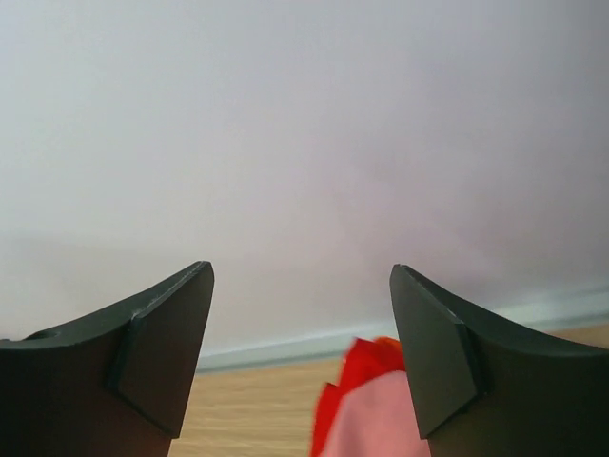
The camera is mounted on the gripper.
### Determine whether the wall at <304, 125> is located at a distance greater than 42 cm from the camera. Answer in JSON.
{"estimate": false}

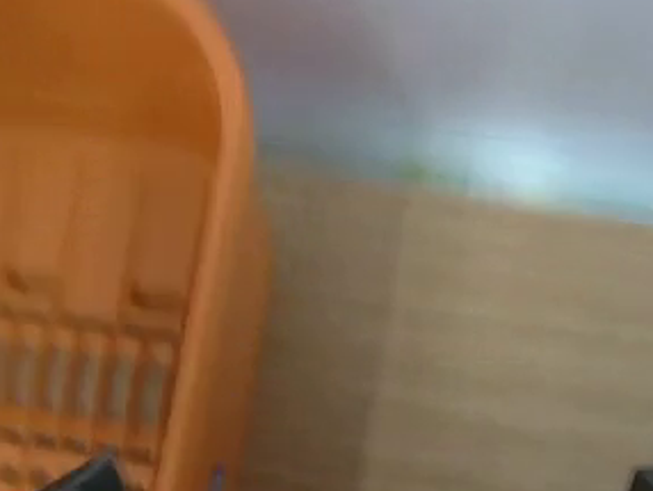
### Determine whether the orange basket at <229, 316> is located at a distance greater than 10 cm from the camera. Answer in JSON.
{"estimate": true}

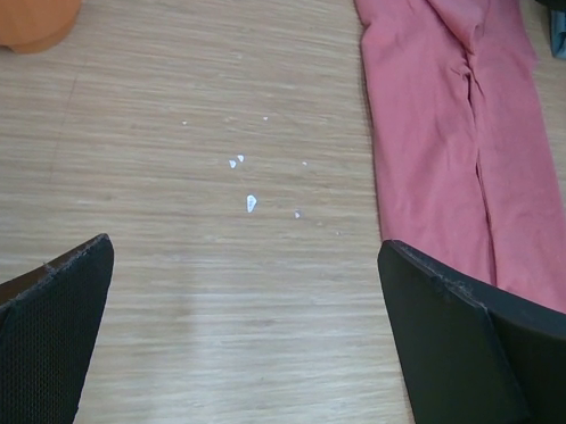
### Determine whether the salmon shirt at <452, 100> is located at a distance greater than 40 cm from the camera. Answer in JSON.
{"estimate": true}

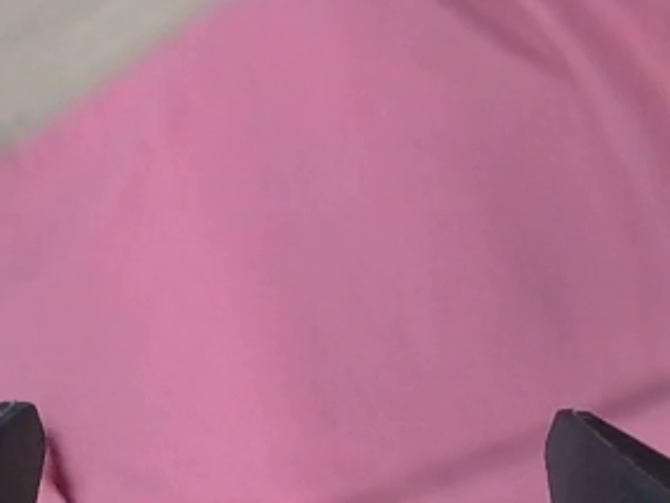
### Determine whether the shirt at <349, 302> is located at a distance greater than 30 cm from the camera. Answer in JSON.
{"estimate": true}

